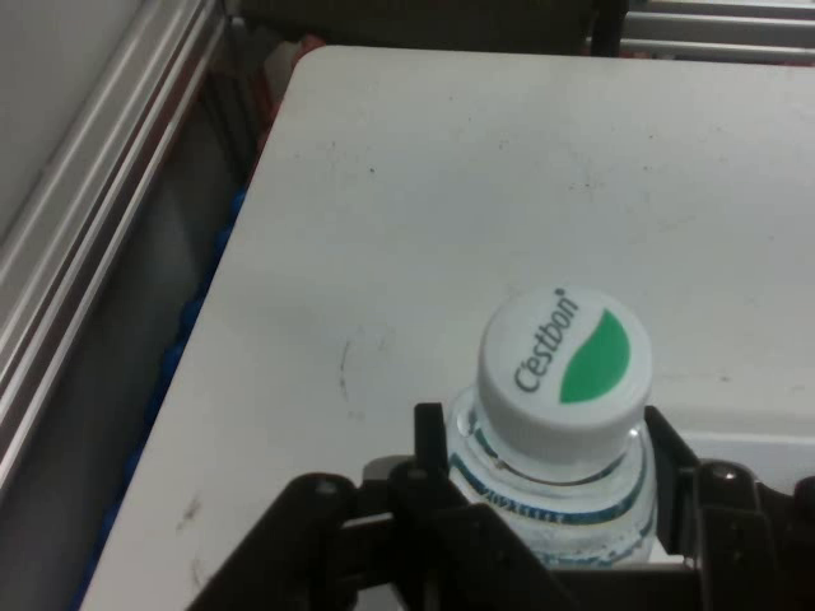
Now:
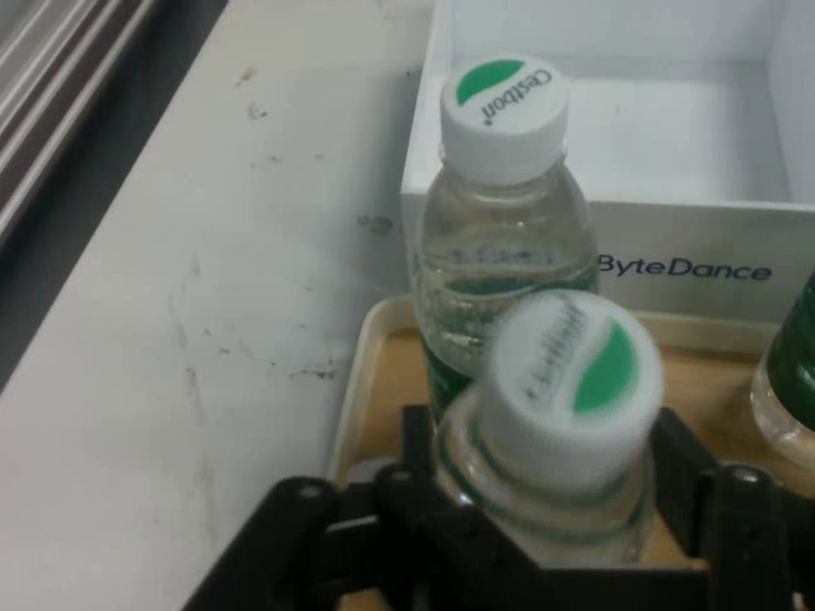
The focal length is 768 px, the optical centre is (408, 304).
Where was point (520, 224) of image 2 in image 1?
out of view
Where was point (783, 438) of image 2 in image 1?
out of view
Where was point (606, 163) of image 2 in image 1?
out of view
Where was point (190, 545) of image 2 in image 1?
out of view
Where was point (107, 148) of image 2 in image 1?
[50, 443]
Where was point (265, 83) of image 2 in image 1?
[212, 528]
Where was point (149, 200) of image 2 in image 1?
out of view
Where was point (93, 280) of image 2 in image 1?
out of view
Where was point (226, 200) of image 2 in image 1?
out of view
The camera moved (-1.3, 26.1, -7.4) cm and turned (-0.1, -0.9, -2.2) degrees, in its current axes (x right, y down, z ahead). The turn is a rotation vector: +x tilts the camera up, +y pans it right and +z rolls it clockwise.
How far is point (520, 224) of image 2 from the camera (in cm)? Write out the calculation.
Same point in image 1: out of view, so can't triangulate
Estimated depth: about 20.6 cm
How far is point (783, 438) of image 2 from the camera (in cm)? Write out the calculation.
Same point in image 1: out of view, so can't triangulate
Estimated depth: about 31.1 cm
